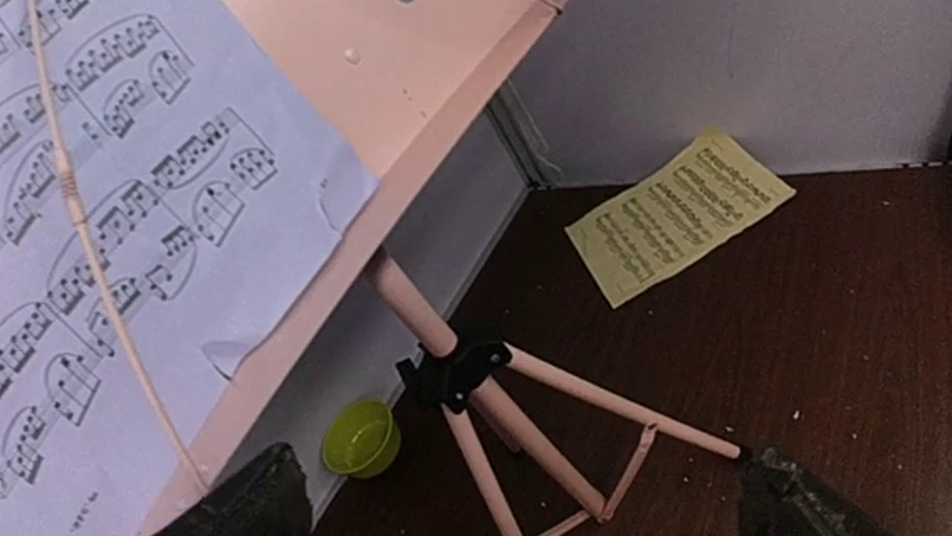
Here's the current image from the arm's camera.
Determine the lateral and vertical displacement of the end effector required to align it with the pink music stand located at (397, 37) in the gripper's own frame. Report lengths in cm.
Left 6.1 cm and up 4.6 cm
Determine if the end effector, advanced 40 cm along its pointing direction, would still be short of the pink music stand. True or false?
False
